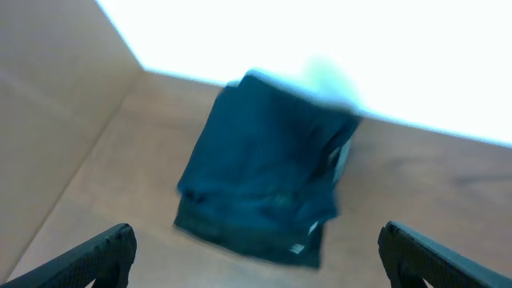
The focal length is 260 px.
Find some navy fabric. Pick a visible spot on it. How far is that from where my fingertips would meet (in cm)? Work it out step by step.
Where the fingertips would meet: pixel (255, 236), depth ≈ 9.5 cm
Navy fabric: pixel (257, 184), depth ≈ 40.4 cm
Ahead = object depth - fingertip depth = 40.4 - 9.5 = 30.9 cm
Right of the fingertips ≈ -0.1 cm
Down from the fingertips ≈ 2.8 cm
Straight-line distance = √(ahead² + right² + down²) = √(30.9² + (-0.1)² + 2.8²) = 31.0 cm
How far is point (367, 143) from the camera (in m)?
0.51
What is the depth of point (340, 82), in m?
0.48
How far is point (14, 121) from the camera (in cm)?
41.3
